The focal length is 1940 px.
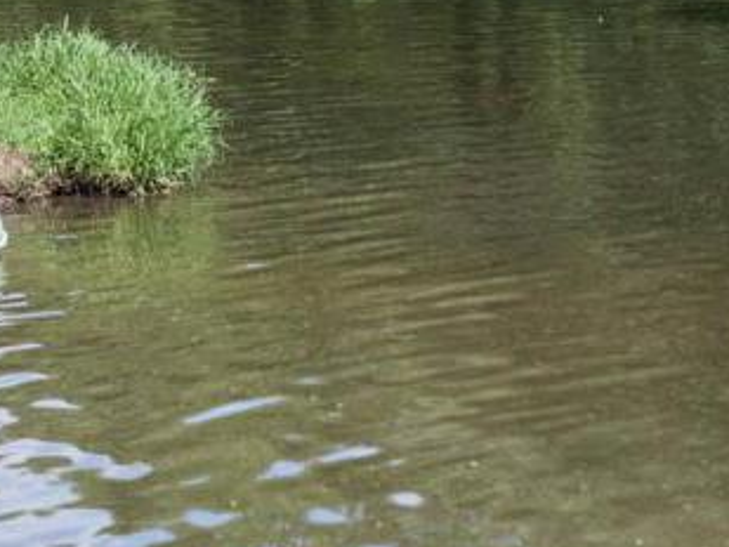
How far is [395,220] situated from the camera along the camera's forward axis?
1263 centimetres

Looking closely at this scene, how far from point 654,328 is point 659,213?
9.26 feet

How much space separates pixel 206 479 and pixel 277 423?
746 mm

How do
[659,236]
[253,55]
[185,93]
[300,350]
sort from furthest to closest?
[253,55] → [185,93] → [659,236] → [300,350]

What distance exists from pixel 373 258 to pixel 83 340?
219 cm

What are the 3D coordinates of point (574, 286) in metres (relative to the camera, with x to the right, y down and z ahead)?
(1.15, 0.07, 10.80)

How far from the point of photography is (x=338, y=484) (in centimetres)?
782

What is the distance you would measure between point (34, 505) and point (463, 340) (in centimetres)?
284

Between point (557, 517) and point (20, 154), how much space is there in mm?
7529

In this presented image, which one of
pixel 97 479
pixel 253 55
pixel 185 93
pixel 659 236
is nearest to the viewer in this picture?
pixel 97 479

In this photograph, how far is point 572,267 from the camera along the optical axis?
11.2 meters

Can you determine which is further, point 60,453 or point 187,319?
point 187,319

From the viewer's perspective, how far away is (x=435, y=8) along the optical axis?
23253 mm

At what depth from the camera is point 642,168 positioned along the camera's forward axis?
1412cm

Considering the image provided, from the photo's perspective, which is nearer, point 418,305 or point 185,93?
point 418,305

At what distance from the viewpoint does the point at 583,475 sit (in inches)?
309

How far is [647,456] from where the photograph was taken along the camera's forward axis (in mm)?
8039

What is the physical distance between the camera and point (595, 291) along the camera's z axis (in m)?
10.7

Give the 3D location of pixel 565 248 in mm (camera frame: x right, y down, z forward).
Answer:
(1194, -150, 11682)

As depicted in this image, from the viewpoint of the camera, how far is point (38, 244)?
12531 millimetres

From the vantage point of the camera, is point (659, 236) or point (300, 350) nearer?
point (300, 350)

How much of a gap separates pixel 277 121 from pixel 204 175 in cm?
230

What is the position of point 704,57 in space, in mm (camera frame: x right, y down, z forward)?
(3330, -2123, 19212)
